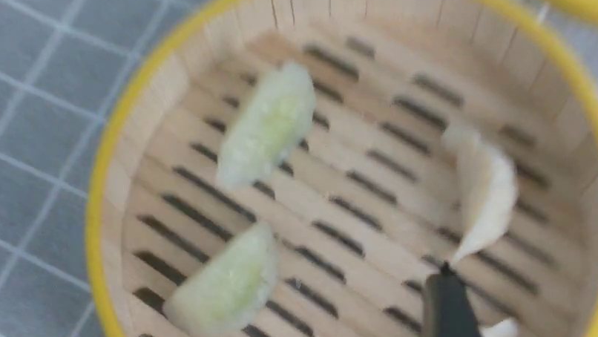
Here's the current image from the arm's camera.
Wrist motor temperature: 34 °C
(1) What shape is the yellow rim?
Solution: Round, like a circle
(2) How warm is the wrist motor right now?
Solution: 34 °C
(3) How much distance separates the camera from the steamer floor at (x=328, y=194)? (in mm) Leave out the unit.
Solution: 322
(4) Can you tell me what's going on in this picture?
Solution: A black gripper tip reaches into a round, yellow-rimmed steamer with a slatted wooden-looking floor, where a few pale dumplings are lying.
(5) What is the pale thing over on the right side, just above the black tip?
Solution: It looks like a white dumpling.
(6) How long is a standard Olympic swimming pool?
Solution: An Olympic swimming pool is 50 metres long.
